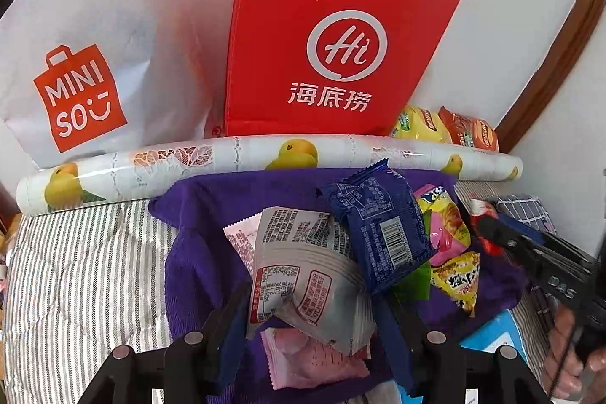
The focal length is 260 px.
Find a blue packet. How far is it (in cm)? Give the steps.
Pixel: (373, 203)
Opposite edges: (355, 174), (408, 274)
Apparent size = √((408 − 355)² + (274 − 174)²) = 113 px
Actual size ≈ 5.2 cm
Distance from the camera = focal length × actual size ÷ apparent size = 260 × 5.2 ÷ 113 = 12.0 cm
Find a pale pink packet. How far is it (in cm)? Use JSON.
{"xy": [298, 361], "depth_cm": 16.3}
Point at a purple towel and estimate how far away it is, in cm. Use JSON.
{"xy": [202, 266], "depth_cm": 17.8}
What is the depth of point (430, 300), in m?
0.24
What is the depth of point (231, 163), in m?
0.23
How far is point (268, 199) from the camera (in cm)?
25.1
